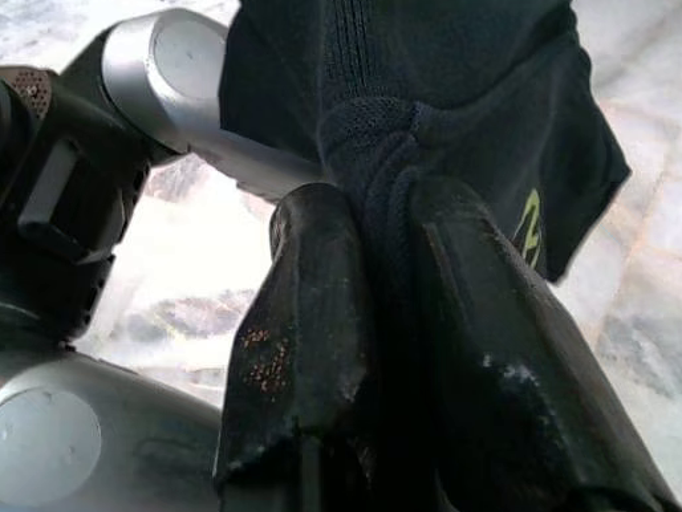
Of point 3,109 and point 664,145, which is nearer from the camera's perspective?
point 3,109

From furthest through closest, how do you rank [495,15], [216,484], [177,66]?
[177,66], [495,15], [216,484]

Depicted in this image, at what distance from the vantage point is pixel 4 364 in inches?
8.90

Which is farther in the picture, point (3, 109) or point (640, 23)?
point (640, 23)

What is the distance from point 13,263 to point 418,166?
0.213 metres

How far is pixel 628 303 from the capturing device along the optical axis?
825mm

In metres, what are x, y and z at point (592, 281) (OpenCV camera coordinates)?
(0.391, 0.040, 0.842)

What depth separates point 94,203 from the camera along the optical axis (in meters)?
0.253

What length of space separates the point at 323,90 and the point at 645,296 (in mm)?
867

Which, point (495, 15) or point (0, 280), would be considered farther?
point (0, 280)

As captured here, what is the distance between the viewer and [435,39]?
113mm

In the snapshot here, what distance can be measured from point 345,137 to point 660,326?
868 mm

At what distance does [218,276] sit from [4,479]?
0.766 metres

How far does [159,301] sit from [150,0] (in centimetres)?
78.4

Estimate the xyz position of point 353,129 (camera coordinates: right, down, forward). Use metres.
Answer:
(0.002, -0.022, 0.090)

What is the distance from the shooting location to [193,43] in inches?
11.40

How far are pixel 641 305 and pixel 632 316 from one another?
0.022 meters

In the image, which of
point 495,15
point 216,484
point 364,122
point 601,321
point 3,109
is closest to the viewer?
point 216,484

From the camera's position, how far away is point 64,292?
0.253m

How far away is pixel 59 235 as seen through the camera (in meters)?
0.234

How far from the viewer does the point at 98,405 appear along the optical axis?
0.231 meters

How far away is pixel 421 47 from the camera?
0.107 metres

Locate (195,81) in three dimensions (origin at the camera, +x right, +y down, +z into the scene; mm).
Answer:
(-79, -95, 286)
